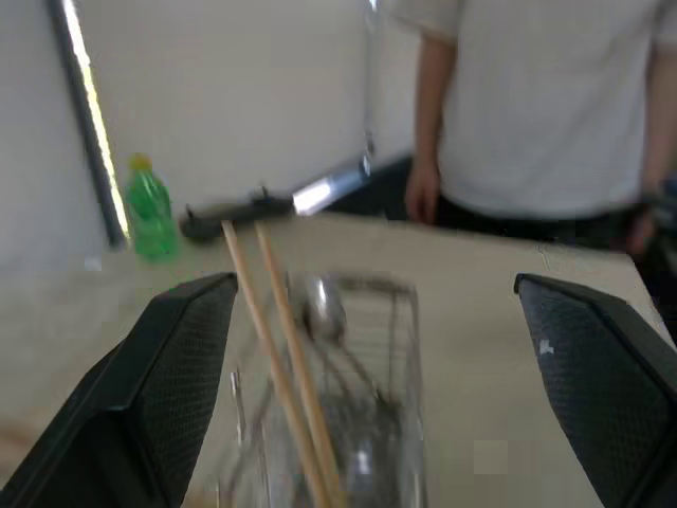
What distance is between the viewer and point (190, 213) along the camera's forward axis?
0.71m

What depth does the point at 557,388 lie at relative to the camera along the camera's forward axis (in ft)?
0.28

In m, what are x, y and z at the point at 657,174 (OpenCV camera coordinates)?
(0.646, -0.166, 0.840)

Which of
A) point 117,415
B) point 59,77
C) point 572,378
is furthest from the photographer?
point 59,77

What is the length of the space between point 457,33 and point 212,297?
930mm

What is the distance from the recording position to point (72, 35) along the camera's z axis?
776 millimetres

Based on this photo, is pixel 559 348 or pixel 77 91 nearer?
pixel 559 348

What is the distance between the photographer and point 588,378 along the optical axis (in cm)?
7.5

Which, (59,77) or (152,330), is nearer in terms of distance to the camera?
(152,330)

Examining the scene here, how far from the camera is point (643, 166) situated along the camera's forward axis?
84.4 centimetres

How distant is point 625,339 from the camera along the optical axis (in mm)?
67

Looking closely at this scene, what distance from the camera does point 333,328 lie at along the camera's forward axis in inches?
10.11

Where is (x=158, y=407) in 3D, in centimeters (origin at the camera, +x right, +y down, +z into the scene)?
(-2.7, 2.3, 6.3)

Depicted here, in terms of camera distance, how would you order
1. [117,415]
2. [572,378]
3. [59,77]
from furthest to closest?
[59,77] > [572,378] > [117,415]

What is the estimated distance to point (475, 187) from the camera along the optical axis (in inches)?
35.62

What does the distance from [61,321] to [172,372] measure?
0.51 metres

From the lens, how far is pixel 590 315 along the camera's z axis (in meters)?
0.07

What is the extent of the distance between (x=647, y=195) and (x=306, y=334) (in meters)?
0.91

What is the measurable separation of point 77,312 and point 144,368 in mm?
523

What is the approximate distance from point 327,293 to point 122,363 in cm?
19.9

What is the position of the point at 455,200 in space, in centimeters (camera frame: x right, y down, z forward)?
(26.1, -12.4, 93.9)

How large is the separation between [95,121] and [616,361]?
102.9cm

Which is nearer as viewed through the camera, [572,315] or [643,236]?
[572,315]
